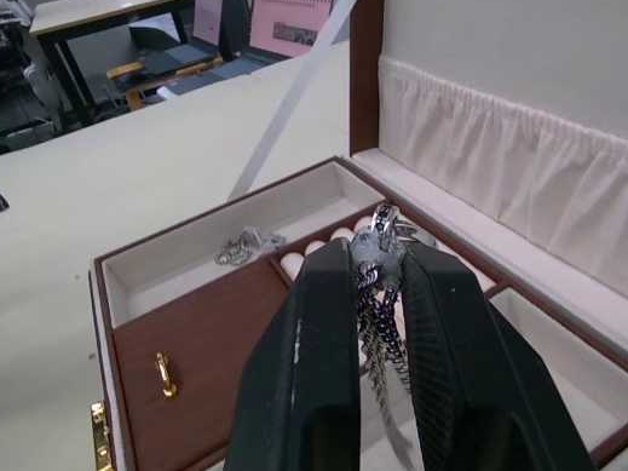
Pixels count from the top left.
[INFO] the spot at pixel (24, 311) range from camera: 13 in
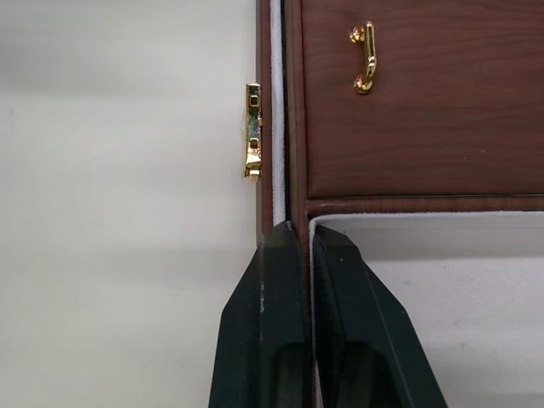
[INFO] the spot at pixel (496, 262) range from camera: 4 in
